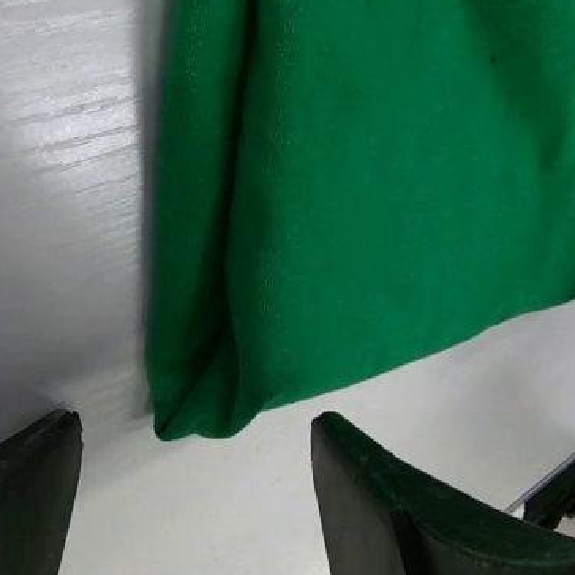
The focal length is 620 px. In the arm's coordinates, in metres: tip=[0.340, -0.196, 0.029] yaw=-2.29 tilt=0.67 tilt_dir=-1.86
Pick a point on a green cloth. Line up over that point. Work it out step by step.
Green cloth: pixel (417, 150)
Spot straight below the gripper: (170, 392)
Error right in the image ≈ 0.060 m
Error up in the image ≈ 0.053 m
Image right, in the arm's axes = (cos(yaw), sin(yaw)) = (cos(-2.29), sin(-2.29)) = (-0.659, -0.752)
Image up, in the arm's axes = (-sin(yaw), cos(yaw)) = (0.752, -0.659)
Move = error right * image right + error up * image up = 0.060 * (-0.659, -0.752) + 0.053 * (0.752, -0.659) = (0.000, -0.080) m
Goal = tip + move = (0.340, -0.196) + (0.000, -0.080) = (0.340, -0.276) m
Length of the move = sqrt(0.000^2 + (-0.080)^2) = 0.080 m
Lined up to begin with (within 0.02 m)? 0.080 >= 0.02, so no
